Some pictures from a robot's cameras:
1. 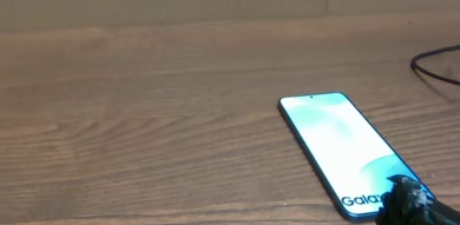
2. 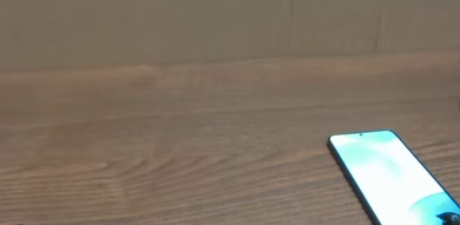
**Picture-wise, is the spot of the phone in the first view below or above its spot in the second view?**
above

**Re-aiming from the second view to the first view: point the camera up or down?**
down

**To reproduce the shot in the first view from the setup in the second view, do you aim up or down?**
down

